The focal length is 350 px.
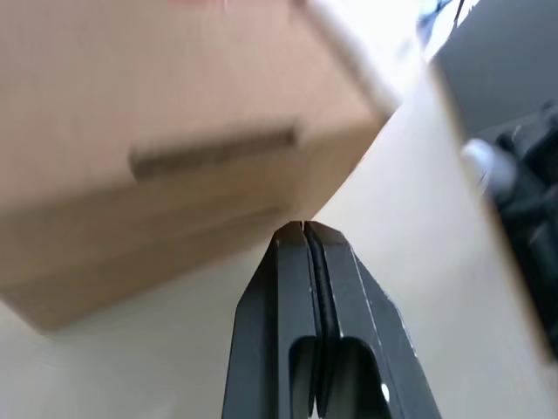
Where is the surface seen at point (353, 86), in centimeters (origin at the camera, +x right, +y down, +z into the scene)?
(2.0, -3.3, 9.1)

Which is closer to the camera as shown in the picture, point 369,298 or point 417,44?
point 369,298

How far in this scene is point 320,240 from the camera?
74mm

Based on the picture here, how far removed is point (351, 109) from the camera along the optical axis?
0.084 m

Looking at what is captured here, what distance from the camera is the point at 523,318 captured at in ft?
0.522

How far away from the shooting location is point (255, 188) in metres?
0.078

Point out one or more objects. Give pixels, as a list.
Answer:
- box [165,105]

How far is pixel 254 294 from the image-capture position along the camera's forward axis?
0.066 m

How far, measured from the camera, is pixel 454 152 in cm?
20.0

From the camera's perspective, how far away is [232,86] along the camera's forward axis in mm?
73

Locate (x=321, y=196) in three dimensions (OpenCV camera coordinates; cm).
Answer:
(1.3, -0.4, 10.3)

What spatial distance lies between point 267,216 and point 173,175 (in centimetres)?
3.7

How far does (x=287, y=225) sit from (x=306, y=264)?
0.053 feet

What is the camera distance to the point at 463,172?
0.195 m

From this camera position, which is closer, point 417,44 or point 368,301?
point 368,301

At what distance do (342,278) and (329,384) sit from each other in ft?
0.064
